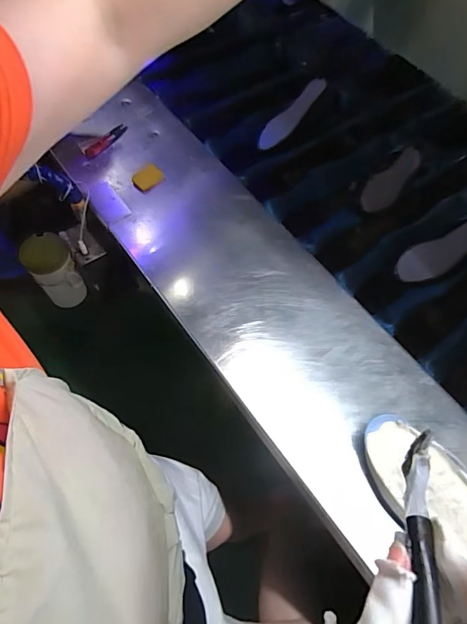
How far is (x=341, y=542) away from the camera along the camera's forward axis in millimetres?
484

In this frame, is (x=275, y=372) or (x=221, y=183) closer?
(x=221, y=183)

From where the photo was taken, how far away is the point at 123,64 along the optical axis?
293 mm

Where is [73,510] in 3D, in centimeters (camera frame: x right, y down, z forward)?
(-9.2, 11.3, 23.8)

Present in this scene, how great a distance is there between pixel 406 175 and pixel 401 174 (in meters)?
0.018

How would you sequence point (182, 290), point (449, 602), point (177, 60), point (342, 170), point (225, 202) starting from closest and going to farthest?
point (449, 602) < point (182, 290) < point (225, 202) < point (342, 170) < point (177, 60)

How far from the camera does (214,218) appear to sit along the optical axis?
71.5 centimetres

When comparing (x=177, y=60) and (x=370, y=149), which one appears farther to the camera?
(x=177, y=60)

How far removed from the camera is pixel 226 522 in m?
0.754

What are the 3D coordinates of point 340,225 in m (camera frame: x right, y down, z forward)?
(0.200, -0.162, 0.774)

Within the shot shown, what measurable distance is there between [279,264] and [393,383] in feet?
0.806

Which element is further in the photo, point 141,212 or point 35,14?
point 141,212

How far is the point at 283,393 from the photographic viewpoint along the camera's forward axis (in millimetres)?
864

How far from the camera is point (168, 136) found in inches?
31.33

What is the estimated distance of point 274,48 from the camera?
3.133 ft

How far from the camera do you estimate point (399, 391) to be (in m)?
0.572

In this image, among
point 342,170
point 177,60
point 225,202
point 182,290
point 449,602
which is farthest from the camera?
point 177,60

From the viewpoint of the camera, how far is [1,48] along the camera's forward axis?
21.6 cm

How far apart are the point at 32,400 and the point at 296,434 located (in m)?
0.674

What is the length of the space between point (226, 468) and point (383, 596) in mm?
624

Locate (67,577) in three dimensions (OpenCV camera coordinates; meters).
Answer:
(-0.085, 0.136, 0.213)

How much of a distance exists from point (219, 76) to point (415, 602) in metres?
1.005

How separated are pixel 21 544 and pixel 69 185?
23.07 inches
